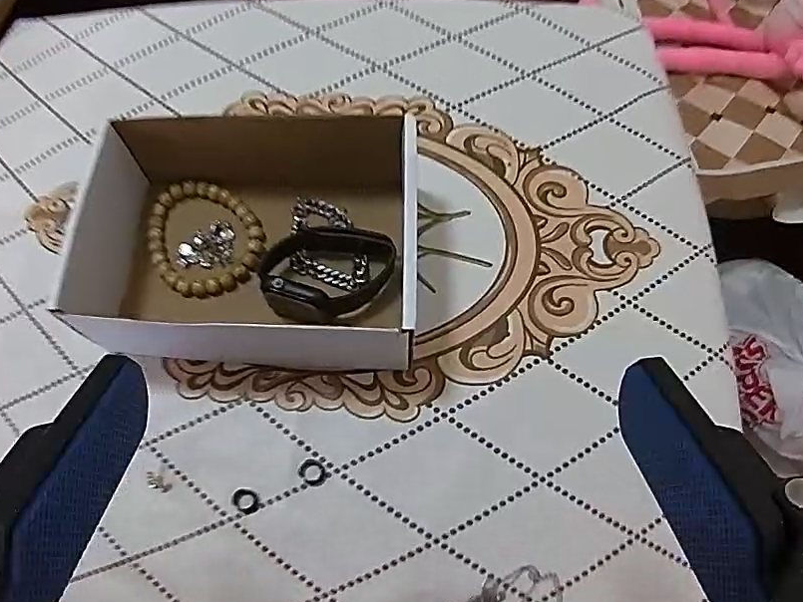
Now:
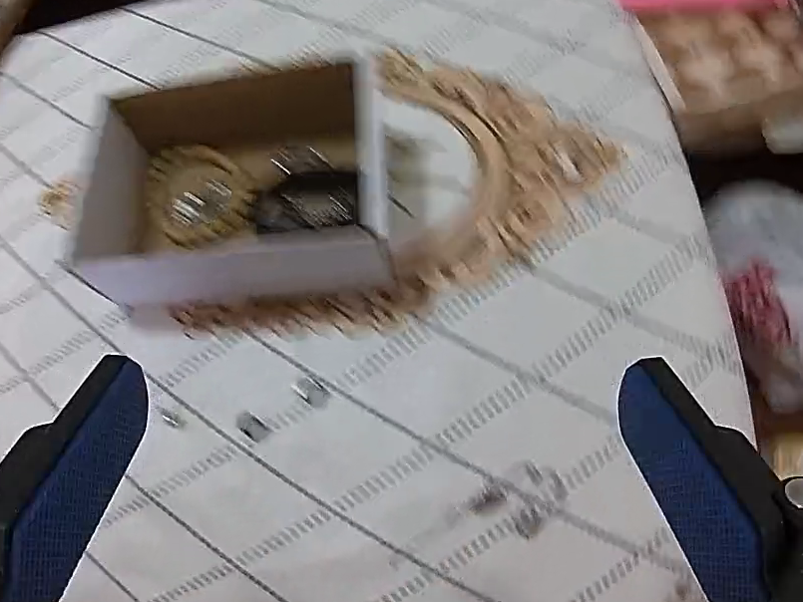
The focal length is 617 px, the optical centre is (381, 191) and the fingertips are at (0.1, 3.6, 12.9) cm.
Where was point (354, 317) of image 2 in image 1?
[363, 396]
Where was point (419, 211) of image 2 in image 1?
[441, 287]
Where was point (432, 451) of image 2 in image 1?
[432, 543]
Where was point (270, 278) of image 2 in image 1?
[277, 348]
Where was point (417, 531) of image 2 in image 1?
out of view
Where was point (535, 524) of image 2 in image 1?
out of view
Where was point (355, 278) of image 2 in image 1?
[369, 359]
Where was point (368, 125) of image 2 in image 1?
[400, 192]
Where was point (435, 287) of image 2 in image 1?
[451, 372]
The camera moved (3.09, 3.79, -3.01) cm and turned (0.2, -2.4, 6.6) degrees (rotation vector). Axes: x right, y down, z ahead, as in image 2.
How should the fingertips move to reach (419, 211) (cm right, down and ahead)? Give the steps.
In image 1: (441, 287)
Lens distortion: small
Corrected for the turn = (441, 287) rotated by (-0.2, 2.4, -6.6) degrees = (478, 281)
Parallax in y = 281 - 211 = 70 px
Pixels from centre = 281 - 191 = 90 px
Depth = (focal length · move down - pixels from centre · move ahead) / parallax = (617 · 3.79 - 90 · (-3.01)) / 70 = (2338.43 - (-270.9)) / 70 = 2609.33 / 70 = 37.3 cm
Right of the camera = (x - centre x) · depth / focal length = (419 - 381) · 37.3 / 617 = 2.3 cm
Down from the camera = (y - centre y) · depth / focal length = (211 - 191) · 37.3 / 617 = 1.2 cm
From the fingertips = (right, down, depth) - fingertips = (2.3, 1.2, 37.3) - (0.1, 3.6, 12.9) = (2.2, -2.4, 24.4) cm
Between the fingers? no
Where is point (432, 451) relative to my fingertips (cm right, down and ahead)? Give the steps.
In image 1: (432, 543)
Lens distortion: too large to triangulate
Estimated depth ≈ 30.0 cm
Right of the camera ≈ 2.6 cm
Down from the camera ≈ 13.5 cm
From the fingertips = (right, down, depth) - fingertips = (2.6, 13.5, 30.0) - (0.1, 3.6, 12.9) = (2.5, 9.9, 17.1) cm
Between the fingers? no
